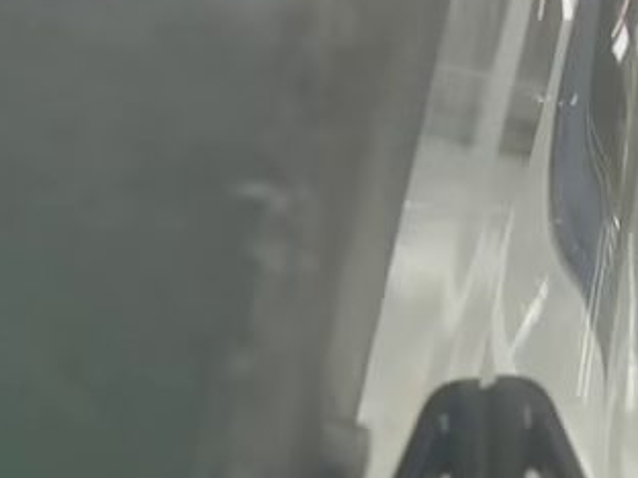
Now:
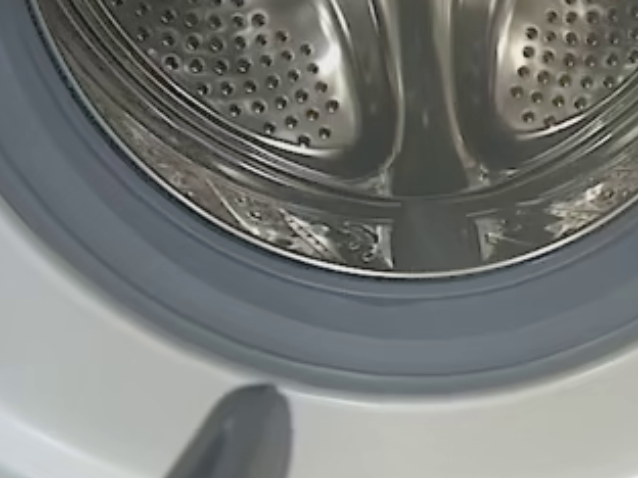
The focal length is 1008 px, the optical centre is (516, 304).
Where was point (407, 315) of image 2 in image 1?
out of view
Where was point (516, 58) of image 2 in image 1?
out of view
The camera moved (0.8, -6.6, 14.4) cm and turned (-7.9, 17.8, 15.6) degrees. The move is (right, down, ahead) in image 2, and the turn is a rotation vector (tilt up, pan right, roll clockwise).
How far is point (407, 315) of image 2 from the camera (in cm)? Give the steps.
Match in image 1: out of view, so can't triangulate
Depth by eye ≈ 41.4 cm
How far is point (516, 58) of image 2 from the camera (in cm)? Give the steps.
Match in image 1: out of view, so can't triangulate
Depth by eye ≈ 70.5 cm
